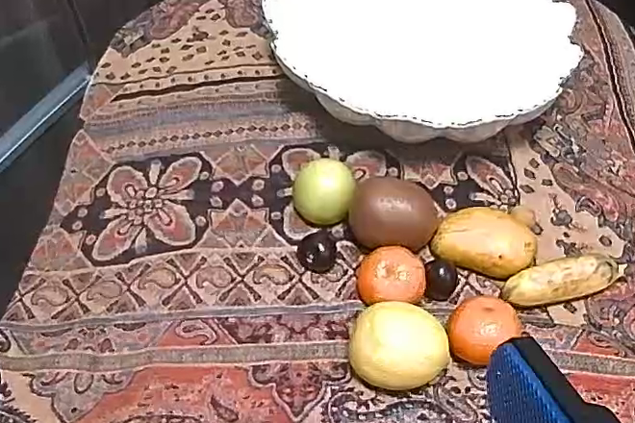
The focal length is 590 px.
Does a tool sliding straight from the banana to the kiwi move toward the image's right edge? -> no
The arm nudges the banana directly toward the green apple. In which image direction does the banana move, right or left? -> left
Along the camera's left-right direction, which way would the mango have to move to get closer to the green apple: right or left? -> left
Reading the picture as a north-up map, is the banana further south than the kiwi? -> yes
